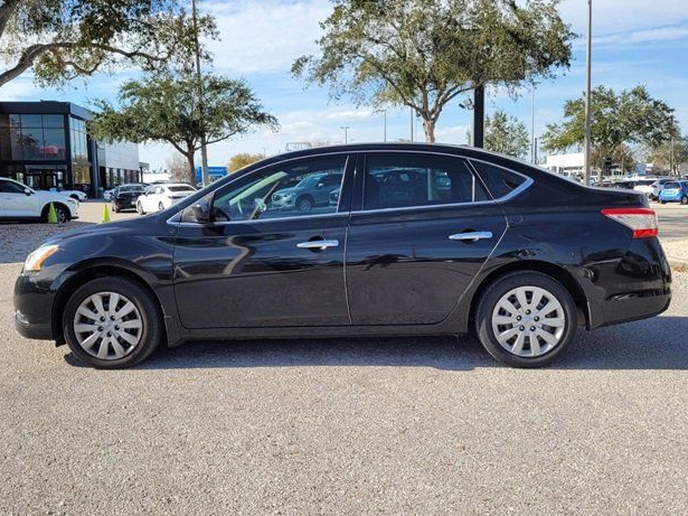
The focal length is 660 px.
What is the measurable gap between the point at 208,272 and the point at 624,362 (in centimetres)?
335

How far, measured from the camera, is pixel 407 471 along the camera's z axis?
11.2 ft

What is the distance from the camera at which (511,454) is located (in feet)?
11.7

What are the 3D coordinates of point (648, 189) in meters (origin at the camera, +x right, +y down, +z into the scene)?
(19.29, -4.33, 41.92)

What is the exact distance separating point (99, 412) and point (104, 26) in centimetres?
1600

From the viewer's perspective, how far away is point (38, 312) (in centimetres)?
513

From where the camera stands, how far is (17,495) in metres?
3.21

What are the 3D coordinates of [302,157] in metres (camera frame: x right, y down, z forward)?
(-0.33, -0.80, 5.29)

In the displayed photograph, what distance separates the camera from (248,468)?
11.4 ft

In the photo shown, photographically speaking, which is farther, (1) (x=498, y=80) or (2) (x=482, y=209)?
(1) (x=498, y=80)

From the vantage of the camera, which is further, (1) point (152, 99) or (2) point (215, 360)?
(1) point (152, 99)

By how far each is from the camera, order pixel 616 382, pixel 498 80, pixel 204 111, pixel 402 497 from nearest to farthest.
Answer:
1. pixel 402 497
2. pixel 616 382
3. pixel 498 80
4. pixel 204 111

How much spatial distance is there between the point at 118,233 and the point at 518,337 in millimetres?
3178

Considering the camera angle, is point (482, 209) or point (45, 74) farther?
point (45, 74)

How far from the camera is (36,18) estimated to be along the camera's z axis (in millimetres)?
17669

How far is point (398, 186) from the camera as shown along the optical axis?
516 cm

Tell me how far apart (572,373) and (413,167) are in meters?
1.98

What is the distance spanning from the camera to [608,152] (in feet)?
185

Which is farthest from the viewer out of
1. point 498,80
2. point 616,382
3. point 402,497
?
point 498,80

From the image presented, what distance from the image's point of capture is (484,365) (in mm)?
5186

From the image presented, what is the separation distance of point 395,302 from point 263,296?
1.01m

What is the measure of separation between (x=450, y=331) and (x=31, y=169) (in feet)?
197

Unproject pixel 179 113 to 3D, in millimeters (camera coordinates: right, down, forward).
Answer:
(-8942, -7847, 35983)
